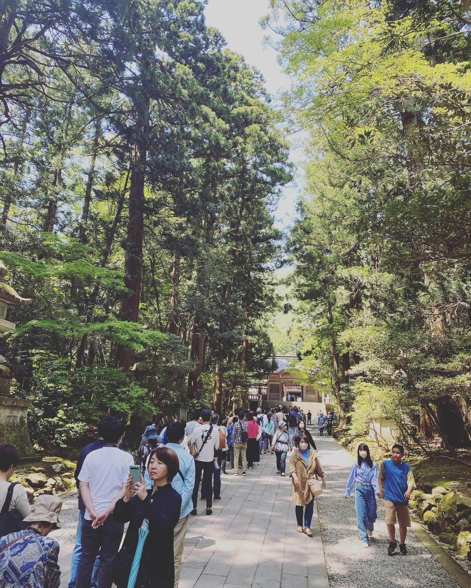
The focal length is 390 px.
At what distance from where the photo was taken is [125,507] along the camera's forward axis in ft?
8.14

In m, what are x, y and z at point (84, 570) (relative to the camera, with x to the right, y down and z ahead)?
(-1.20, 2.21, 3.09)

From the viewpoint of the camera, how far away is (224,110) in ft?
49.6

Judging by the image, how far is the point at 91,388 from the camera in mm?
10383

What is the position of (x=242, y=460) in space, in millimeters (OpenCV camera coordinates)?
(187, 4331, 10094)

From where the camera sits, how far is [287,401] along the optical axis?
3581 centimetres

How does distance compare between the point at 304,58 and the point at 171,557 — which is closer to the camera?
the point at 171,557

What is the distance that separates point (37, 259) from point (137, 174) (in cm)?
448

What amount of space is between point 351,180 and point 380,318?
722cm

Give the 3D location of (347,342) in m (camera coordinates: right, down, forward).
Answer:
(4.78, 2.08, 16.62)

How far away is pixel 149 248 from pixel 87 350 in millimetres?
7089

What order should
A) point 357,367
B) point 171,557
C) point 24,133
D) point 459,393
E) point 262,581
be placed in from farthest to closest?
point 24,133 > point 357,367 > point 459,393 > point 262,581 > point 171,557

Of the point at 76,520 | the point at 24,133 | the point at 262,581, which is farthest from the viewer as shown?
the point at 24,133

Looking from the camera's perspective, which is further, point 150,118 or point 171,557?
point 150,118

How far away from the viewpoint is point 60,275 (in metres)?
10.8

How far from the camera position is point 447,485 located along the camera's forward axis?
741 cm

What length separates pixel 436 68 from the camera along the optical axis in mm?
6402

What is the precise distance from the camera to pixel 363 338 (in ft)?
30.3

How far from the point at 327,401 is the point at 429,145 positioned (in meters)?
34.1

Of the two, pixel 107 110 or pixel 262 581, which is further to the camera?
pixel 107 110

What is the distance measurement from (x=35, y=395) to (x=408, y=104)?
10.6 metres

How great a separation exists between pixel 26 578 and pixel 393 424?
1273 cm

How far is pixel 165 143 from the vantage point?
13.1 metres
